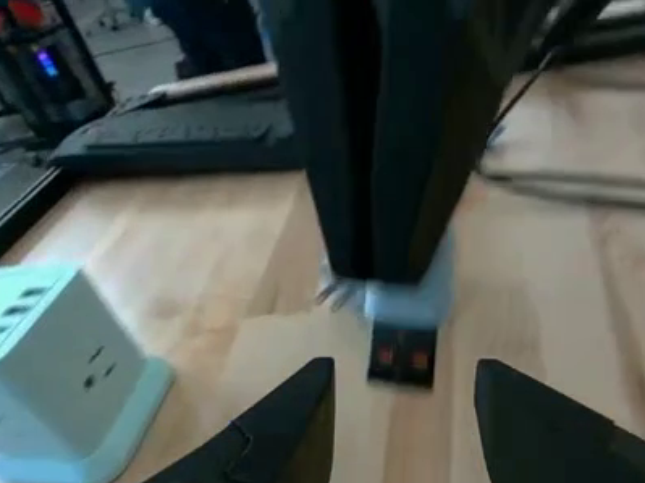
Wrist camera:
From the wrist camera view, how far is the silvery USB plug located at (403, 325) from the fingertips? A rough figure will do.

2 centimeters

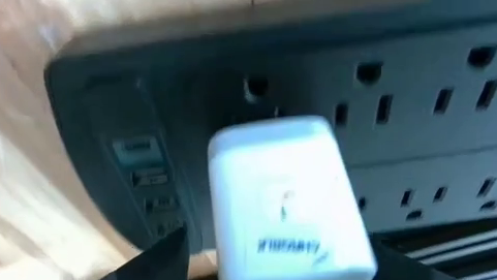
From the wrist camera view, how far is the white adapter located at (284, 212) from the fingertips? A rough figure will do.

4 centimeters

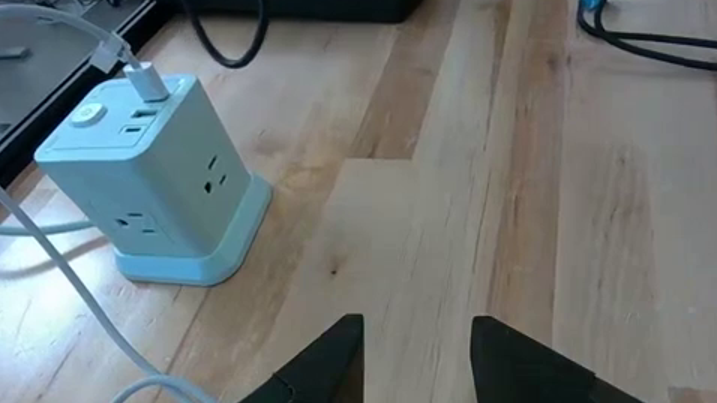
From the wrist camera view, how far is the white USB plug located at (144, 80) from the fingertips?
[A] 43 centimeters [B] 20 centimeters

B

